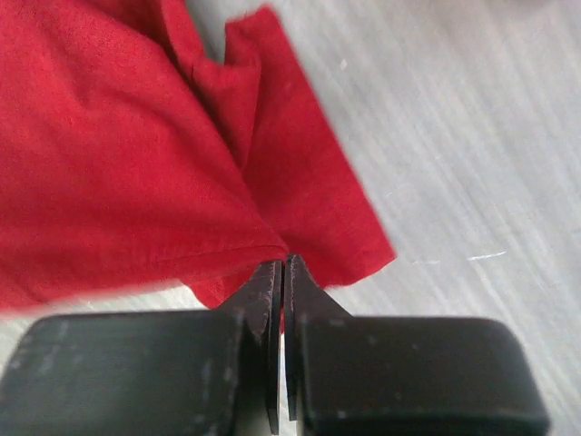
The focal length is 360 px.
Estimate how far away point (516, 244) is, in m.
0.27
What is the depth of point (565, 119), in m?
0.24
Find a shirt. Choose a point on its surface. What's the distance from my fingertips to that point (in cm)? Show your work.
Where the fingertips would meet: at (285, 260), depth ≈ 14.9 cm
Shirt: at (119, 183), depth ≈ 19.5 cm
Ahead = object depth - fingertip depth = 19.5 - 14.9 = 4.6 cm
Right of the fingertips ≈ -9.2 cm
Down from the fingertips ≈ -3.7 cm
Distance = √(ahead² + right² + down²) = √(4.6² + (-9.2)² + (-3.7)²) = 10.9 cm
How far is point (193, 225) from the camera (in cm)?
18.2
